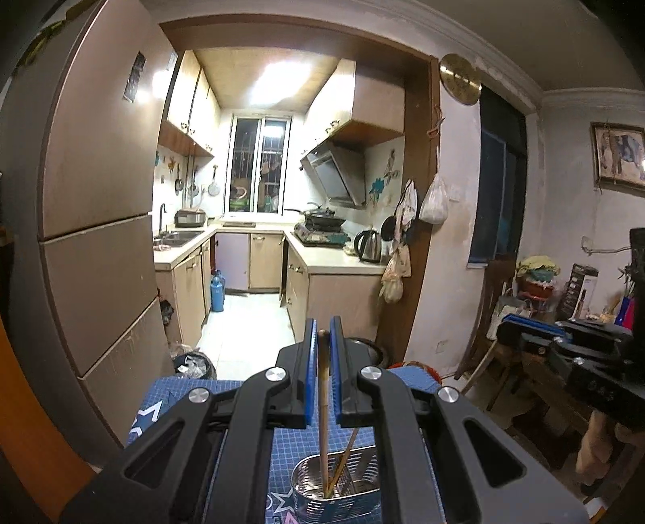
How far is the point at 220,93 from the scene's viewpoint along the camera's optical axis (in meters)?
2.061

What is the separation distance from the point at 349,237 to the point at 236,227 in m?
1.431

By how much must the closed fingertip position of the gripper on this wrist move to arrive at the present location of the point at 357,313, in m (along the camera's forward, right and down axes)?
(1.464, 0.215, 0.269)

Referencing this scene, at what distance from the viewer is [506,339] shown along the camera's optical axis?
13.3cm

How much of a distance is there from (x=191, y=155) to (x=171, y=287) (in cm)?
202.0

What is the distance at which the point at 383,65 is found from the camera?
1.102 metres

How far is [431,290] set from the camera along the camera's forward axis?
1.335m

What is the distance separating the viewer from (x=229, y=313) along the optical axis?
93.96 inches

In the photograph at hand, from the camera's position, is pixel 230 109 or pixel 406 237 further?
pixel 230 109

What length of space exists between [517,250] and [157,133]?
8.393ft

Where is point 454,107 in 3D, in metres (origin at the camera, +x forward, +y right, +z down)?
(1.067, 0.758, -0.930)

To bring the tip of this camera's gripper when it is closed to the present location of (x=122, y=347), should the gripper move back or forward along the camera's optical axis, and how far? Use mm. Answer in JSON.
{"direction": "forward", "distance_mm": 422}

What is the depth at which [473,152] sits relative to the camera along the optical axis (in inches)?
46.49

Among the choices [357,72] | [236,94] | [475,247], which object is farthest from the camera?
[236,94]

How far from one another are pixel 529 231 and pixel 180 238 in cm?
302.4

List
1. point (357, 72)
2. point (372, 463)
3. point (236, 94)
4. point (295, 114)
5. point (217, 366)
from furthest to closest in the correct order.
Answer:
1. point (295, 114)
2. point (236, 94)
3. point (217, 366)
4. point (357, 72)
5. point (372, 463)

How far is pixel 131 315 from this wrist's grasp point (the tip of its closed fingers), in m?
0.838

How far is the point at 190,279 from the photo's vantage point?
60.60 inches

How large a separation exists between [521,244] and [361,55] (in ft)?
6.330

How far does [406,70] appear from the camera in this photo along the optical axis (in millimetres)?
1108

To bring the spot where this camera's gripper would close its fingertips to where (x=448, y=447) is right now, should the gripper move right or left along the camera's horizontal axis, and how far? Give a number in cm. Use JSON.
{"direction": "right", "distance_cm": 3.1}

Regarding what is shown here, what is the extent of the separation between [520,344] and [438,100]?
1.425 meters

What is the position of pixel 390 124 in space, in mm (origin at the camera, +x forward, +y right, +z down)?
(1305, 405, -878)

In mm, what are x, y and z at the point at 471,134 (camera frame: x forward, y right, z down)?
(1144, 885, -800)

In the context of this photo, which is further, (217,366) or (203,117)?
(203,117)

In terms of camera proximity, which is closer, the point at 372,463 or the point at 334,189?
the point at 372,463

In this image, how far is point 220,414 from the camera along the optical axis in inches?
2.41
